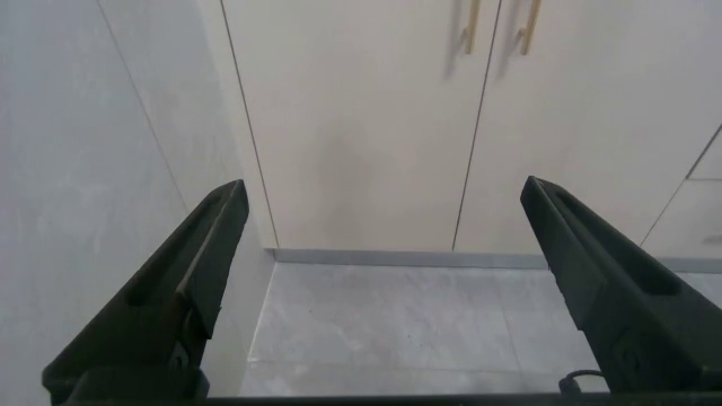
Q: What's the camera depth reading for the surface at [67, 134]?
A) 14.0 inches B) 64.4 inches C) 30.0 inches
A: A
Q: What's the depth of the double cabinet doors at pixel [361, 124] in this frame?
A) 16.5 inches B) 26.5 inches C) 42.6 inches
A: B
Q: What distance separates the surface at [73, 67] from the camera?
A) 20.5 inches B) 14.2 inches
A: B
